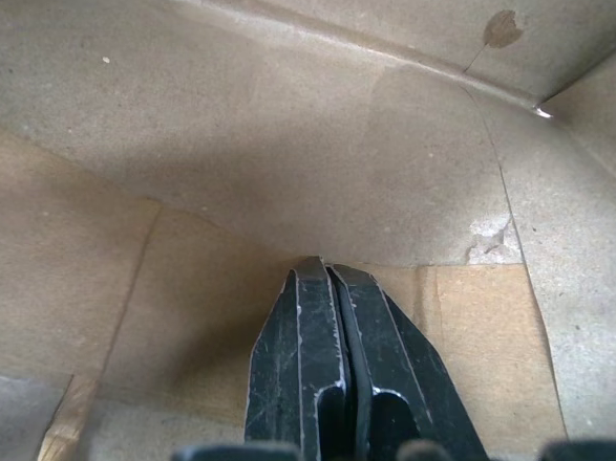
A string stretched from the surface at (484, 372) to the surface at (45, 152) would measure 0.118 meters.
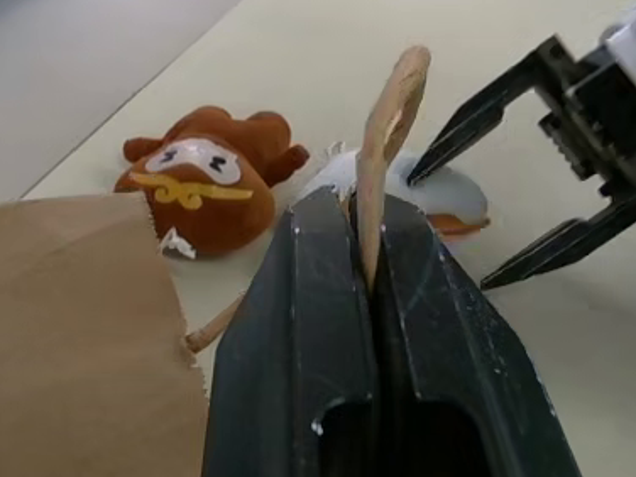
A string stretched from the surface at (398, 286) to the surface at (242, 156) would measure 0.247 meters.
